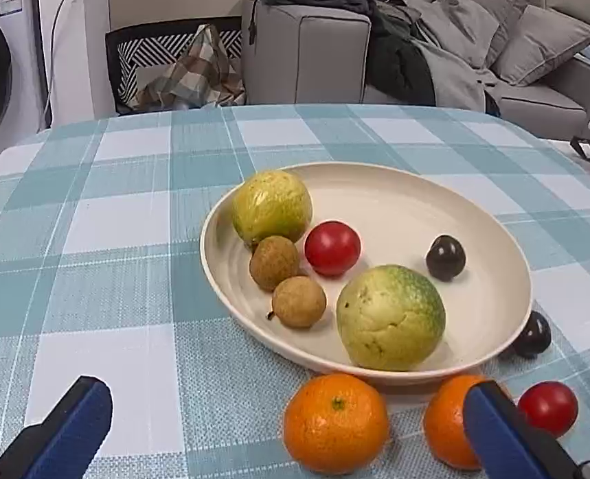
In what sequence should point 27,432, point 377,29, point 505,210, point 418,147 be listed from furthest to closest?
point 377,29, point 418,147, point 505,210, point 27,432

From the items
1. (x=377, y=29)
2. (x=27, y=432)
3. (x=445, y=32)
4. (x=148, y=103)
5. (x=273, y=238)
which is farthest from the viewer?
(x=148, y=103)

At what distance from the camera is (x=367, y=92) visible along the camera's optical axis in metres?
1.03

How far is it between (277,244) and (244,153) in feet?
0.64

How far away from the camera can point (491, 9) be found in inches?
47.20

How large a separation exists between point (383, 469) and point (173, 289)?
15.0 cm

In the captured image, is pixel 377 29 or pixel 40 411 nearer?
pixel 40 411

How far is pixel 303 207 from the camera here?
0.802ft

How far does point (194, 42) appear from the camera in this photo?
1435 millimetres

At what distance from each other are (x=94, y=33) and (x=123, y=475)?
1.29 metres

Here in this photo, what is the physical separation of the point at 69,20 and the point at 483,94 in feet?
3.78

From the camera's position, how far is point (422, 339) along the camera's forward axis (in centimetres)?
16.5

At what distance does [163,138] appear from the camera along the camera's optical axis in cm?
41.3

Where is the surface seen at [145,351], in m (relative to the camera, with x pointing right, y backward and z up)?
(-0.075, -0.197, -0.055)

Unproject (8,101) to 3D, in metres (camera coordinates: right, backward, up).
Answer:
(-0.762, -0.899, 0.380)

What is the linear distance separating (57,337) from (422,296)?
0.18 meters

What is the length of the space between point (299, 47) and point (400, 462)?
36.44 inches

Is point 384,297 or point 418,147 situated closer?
point 384,297

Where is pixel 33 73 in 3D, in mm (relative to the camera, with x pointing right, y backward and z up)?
(-692, -909, 455)

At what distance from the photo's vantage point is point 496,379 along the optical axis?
0.19 m

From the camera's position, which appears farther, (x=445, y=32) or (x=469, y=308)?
(x=445, y=32)

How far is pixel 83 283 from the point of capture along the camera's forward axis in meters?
0.23

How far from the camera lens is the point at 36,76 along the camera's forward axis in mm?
920
